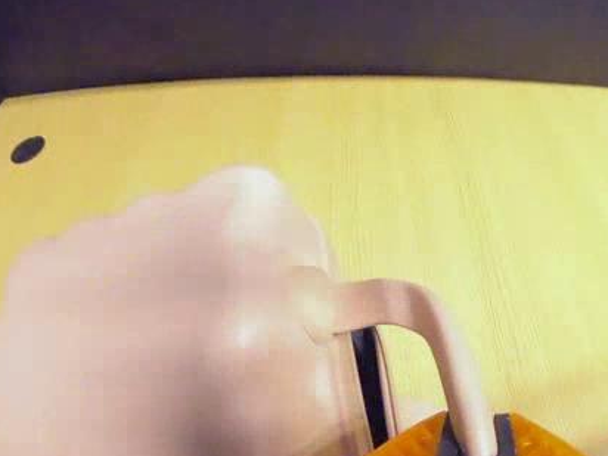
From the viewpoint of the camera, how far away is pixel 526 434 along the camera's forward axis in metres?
0.114

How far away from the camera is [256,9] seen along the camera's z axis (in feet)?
1.556

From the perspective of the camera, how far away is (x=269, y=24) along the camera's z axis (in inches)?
19.31

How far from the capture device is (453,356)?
0.131 metres

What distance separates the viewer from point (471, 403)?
0.395ft

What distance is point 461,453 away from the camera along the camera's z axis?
0.111 metres

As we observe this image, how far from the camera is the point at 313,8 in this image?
1.535 feet
